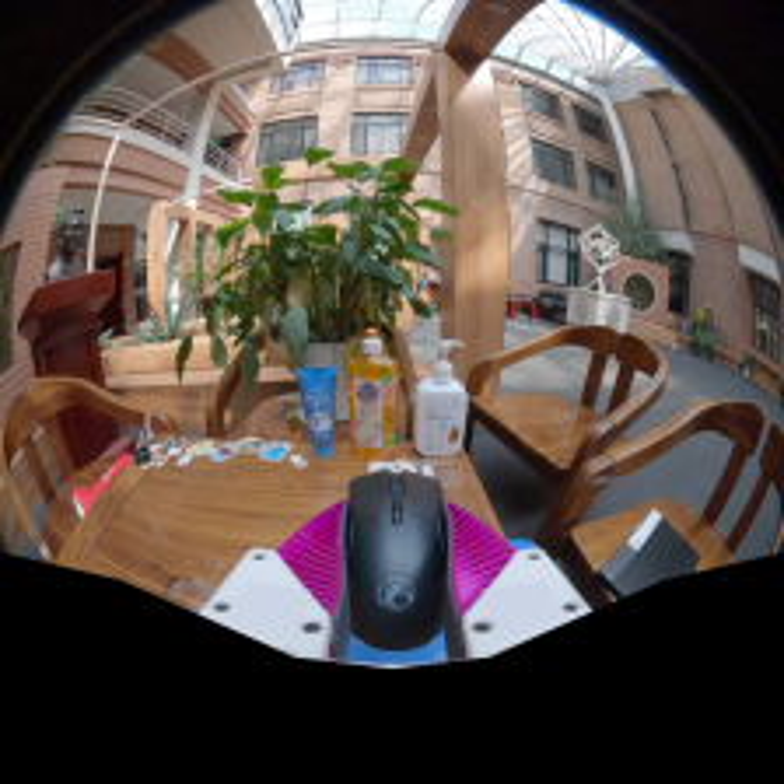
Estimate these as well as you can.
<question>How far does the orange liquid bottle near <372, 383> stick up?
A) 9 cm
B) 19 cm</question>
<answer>B</answer>
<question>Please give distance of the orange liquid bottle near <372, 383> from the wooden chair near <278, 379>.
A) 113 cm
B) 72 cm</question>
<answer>A</answer>
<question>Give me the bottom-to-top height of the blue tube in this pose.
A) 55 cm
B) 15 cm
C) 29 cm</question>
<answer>B</answer>
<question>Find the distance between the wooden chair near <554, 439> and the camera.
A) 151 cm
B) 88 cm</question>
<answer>B</answer>
